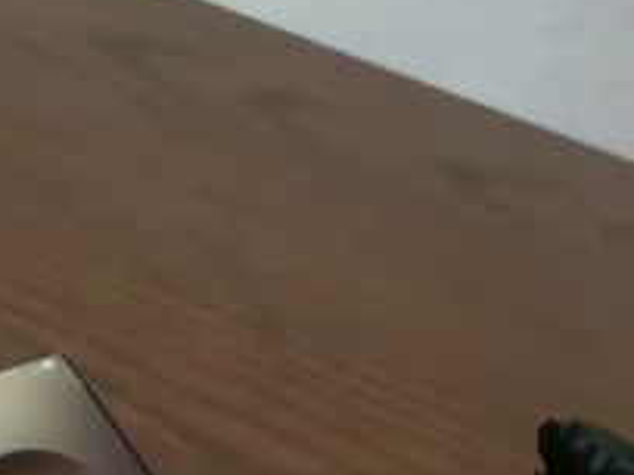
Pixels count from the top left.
How far is the spot at <203, 287> from me, looking through this camera? (Unit: mm)
395
Straight-line distance, the spot at <203, 287> to the spot at <194, 66>? (Unit: mm)
177
As seen in the photo, which lies farther from the camera: the spot at <194, 66> or the spot at <41, 200>?
spot at <194, 66>
In this picture, how far from the camera is the spot at <128, 439>? (Unit: mm)
307
what's the real distance the spot at <41, 200> to the spot at <128, 439>
(Unit: mm)
122
Which is nearer to us in this shot, the spot at <334, 69> or the spot at <265, 339>?
spot at <265, 339>
